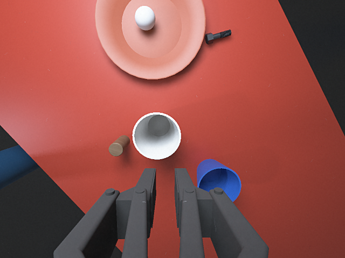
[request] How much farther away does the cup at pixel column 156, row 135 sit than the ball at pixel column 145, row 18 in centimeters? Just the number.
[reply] 8.3
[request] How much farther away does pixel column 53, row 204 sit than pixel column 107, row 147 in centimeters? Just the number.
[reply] 86.8
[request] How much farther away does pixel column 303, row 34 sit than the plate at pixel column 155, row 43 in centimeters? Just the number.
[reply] 75.8
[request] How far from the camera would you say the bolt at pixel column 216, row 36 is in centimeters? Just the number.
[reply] 34.3
